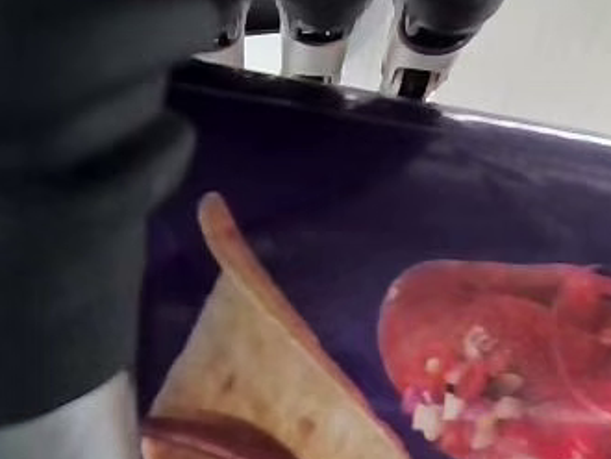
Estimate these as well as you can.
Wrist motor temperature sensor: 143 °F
<question>depth from camera for point (326,276)</question>
<answer>approx. 3.6 inches</answer>
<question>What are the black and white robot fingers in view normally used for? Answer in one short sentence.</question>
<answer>They are used for gripping and holding objects.</answer>
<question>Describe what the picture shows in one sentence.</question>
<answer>Black and white robot fingers are around a dark purple surface with pictures of what looks like food, including a pale tan wedge and a shiny red shape, against a light background.</answer>
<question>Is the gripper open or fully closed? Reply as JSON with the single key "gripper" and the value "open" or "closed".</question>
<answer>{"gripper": "open"}</answer>
<question>Tell me how far into the scene the can at pixel (530,356) sits, measured from the camera.</question>
<answer>approx. 4.0 inches</answer>
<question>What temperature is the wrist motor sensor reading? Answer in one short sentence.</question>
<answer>The wrist motor sensor reads 143 °F.</answer>
